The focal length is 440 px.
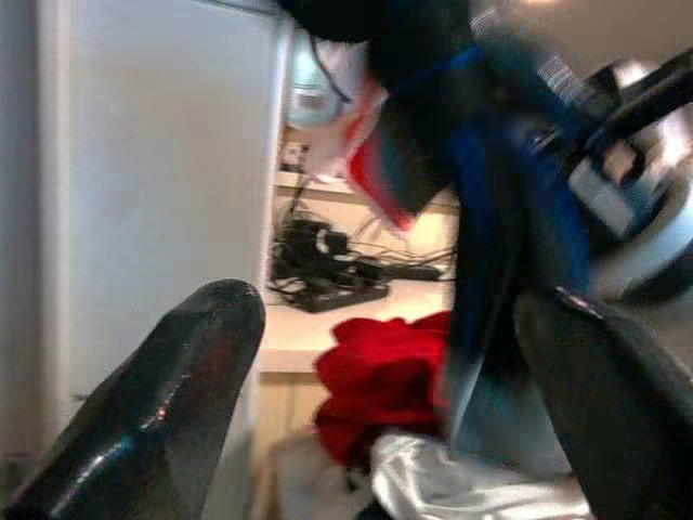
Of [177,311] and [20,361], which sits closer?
[177,311]

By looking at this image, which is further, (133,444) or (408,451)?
(408,451)

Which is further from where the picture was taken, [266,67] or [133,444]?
[266,67]

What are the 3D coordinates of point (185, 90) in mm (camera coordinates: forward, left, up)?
(296, 111, 116)

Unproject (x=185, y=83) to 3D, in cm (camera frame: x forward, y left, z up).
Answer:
(29.5, 11.1, 12.0)

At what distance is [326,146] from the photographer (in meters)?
0.423

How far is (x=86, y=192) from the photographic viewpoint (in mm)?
291

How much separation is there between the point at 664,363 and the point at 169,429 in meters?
0.072

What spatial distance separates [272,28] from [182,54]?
0.063 m

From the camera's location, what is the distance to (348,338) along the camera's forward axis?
14.99 inches

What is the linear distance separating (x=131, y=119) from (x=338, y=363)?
0.237m

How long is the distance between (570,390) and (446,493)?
0.240 m

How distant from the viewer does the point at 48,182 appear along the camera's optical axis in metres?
0.276

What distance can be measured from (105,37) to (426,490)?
0.358 meters

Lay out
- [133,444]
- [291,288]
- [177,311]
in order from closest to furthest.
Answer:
1. [133,444]
2. [177,311]
3. [291,288]

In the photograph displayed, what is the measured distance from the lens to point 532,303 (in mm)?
95

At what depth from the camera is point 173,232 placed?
314 mm

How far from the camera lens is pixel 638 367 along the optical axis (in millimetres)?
65

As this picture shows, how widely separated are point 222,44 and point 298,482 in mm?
334

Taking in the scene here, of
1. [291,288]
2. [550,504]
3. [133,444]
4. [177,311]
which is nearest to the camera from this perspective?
[133,444]

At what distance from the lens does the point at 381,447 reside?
305 millimetres

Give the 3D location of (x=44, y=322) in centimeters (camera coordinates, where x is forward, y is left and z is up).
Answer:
(29.5, 20.6, -4.0)

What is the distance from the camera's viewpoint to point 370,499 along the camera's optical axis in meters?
0.301
